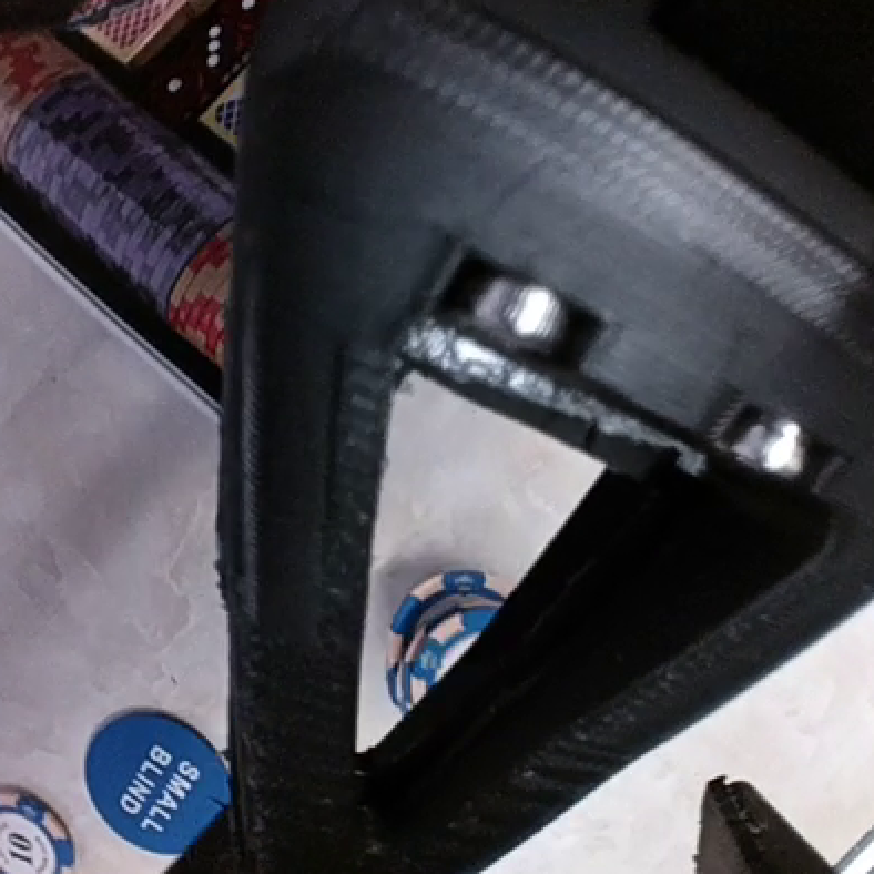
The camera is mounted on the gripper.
### If the robot exchanged the positions of the blue chip at pixel <21, 841> and the blue round button at pixel <158, 781>, would the blue round button at pixel <158, 781> appear on the left or right of the blue chip at pixel <21, 841>?
left

### If the blue round button at pixel <158, 781> were knocked straight sideways toward the farther of the photo's left and right edges, which edge would it head for, right or left?
right

